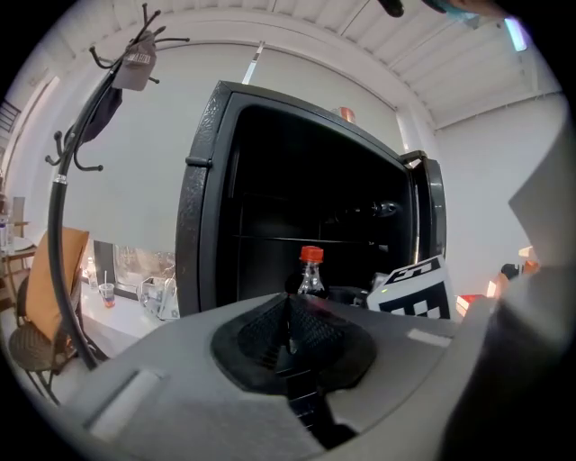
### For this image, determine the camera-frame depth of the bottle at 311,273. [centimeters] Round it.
17 centimeters

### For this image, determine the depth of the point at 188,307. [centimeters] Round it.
9 centimeters

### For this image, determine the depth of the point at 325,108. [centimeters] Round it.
80 centimeters

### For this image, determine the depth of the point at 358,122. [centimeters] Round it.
91 centimeters

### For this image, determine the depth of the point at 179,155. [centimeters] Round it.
53 centimeters

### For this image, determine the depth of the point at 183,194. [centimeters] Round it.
9 centimeters

